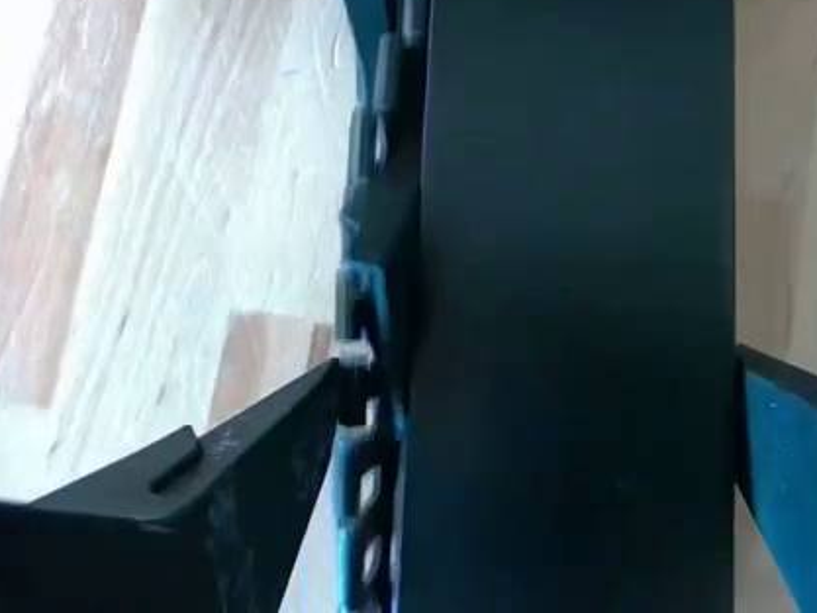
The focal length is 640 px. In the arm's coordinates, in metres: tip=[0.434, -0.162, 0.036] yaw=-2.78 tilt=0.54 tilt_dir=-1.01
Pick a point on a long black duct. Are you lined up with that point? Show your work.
Long black duct: pixel (573, 202)
Going straight down, the gripper lands at: (527, 376)
Error right in the image ~ 0.008 m
Error up in the image ~ 0.027 m
Image right, in the arm's axes = (cos(yaw), sin(yaw)) = (cos(-2.78), sin(-2.78)) = (-0.935, -0.354)
Image up, in the arm's axes = (-sin(yaw), cos(yaw)) = (0.354, -0.935)
Move = error right * image right + error up * image up = 0.008 * (-0.935, -0.354) + 0.027 * (0.354, -0.935) = (0.002, -0.028) m
Goal = tip + move = (0.434, -0.162) + (0.002, -0.028) = (0.436, -0.190) m
Length of the move = sqrt(0.002**2 + (-0.028)**2) = 0.028 m
Lined up (within 0.02 m)? 0.028 >= 0.02, so no
